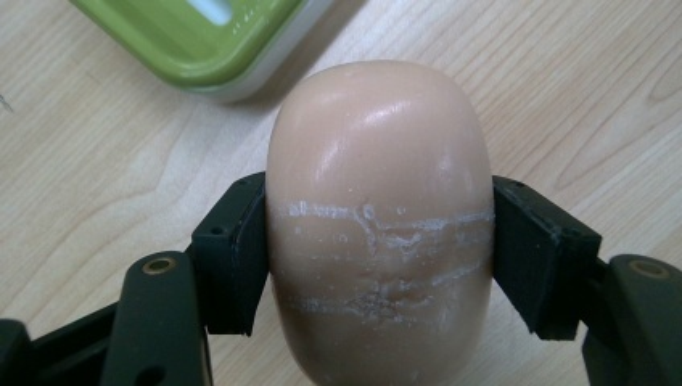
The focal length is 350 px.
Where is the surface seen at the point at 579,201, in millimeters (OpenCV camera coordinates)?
(99, 4, 143)

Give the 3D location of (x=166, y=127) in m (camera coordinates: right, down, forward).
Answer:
(-0.073, -0.027, 0.146)

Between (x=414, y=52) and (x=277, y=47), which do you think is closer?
(x=277, y=47)

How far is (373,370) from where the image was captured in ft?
0.243

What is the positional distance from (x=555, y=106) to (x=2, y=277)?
0.812 ft

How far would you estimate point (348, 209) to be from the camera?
6.8 cm

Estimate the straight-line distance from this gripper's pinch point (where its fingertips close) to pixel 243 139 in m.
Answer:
0.065

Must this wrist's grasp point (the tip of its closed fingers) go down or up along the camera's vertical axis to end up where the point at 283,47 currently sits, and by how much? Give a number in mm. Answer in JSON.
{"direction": "up", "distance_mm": 53}

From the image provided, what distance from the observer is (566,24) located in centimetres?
13.9

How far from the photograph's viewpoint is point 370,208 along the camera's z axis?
0.221ft

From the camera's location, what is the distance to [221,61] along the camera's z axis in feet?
0.356

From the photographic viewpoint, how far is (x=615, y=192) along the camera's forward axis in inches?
5.61

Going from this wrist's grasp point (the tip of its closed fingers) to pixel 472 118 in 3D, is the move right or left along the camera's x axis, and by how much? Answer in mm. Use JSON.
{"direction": "right", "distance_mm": 19}

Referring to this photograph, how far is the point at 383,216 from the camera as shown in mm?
68

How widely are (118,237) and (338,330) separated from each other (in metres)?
0.123

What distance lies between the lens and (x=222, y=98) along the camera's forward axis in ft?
0.409

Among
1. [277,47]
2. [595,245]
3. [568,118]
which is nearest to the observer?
[595,245]

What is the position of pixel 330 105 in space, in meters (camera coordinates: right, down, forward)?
(-0.002, -0.018, 0.071)

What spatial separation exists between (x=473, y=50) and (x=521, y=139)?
4.1 cm

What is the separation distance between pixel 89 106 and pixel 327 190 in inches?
5.33

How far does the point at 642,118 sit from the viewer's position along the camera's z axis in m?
0.140

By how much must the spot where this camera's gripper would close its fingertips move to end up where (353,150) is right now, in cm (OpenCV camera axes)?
(-0.8, -1.0, -4.4)

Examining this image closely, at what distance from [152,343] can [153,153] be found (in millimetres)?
116

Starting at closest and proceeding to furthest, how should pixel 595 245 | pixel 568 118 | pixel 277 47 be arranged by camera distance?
pixel 595 245
pixel 277 47
pixel 568 118

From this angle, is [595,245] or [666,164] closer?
[595,245]

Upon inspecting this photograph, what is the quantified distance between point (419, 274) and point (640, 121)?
0.444 ft
